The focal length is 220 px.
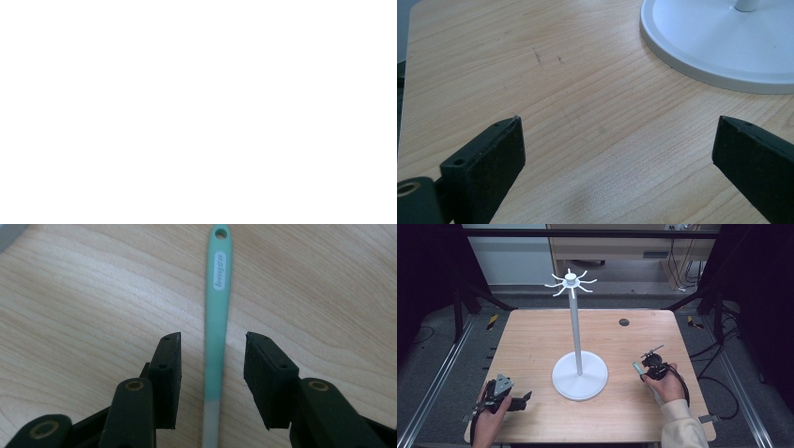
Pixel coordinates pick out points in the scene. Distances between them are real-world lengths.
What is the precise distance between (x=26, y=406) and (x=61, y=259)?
91 mm

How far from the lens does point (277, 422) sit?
0.078 metres

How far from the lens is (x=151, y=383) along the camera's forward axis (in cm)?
7.1

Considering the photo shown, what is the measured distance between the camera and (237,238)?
14.2 cm

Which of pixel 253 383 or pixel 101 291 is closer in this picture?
pixel 253 383

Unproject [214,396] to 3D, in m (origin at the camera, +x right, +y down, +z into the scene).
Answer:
(0.010, 0.036, 0.130)

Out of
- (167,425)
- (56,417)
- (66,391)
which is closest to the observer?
(56,417)

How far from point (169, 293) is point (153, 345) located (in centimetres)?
3.4

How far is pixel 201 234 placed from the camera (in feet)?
0.461

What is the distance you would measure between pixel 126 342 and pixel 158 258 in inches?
2.23

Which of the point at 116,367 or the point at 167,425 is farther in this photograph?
the point at 116,367

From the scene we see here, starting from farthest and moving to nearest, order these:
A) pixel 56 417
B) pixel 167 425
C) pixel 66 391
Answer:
pixel 66 391
pixel 167 425
pixel 56 417

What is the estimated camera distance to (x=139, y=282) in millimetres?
136

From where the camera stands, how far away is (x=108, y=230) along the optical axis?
0.137 m

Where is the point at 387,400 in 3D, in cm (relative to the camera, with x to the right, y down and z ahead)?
(12.0, 4.1, 13.8)

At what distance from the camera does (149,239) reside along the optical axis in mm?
138

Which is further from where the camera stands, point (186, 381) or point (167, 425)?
point (186, 381)

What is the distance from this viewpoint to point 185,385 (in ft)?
0.434

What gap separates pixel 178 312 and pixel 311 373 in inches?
3.62

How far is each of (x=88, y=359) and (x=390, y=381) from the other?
0.190m

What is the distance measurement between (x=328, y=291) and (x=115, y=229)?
0.144 meters

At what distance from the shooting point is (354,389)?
13.8 cm

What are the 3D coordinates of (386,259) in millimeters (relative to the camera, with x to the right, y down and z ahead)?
(126, -51, 147)
